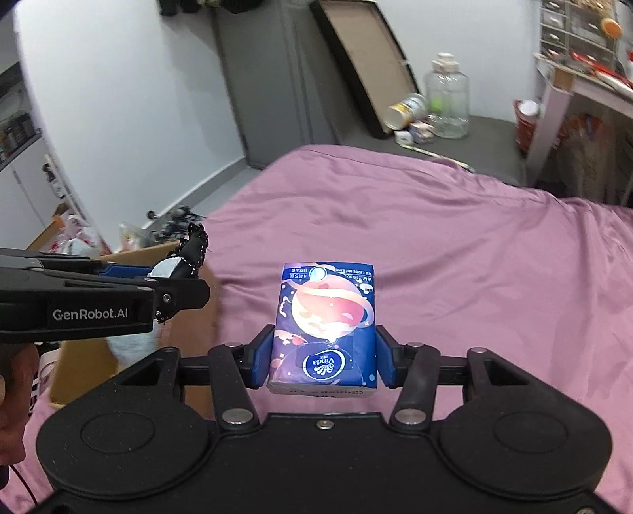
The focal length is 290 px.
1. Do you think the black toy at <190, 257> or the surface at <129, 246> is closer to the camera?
The black toy at <190, 257>
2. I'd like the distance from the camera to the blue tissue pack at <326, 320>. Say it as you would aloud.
Thirteen centimetres
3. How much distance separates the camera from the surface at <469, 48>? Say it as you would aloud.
Sixty-seven centimetres
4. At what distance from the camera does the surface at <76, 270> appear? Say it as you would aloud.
Fifteen centimetres
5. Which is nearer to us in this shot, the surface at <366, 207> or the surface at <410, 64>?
The surface at <366, 207>
